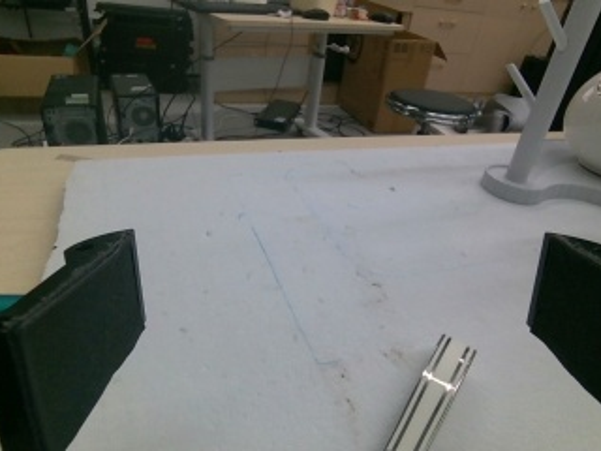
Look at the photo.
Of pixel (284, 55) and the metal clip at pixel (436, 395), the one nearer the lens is the metal clip at pixel (436, 395).
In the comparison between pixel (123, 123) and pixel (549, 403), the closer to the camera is pixel (549, 403).
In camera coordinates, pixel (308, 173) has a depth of 39.2 centimeters.
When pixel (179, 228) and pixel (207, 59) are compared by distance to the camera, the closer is pixel (179, 228).
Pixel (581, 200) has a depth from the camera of 40.4 centimeters.
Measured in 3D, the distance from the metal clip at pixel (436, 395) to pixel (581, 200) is 31.7 centimeters.
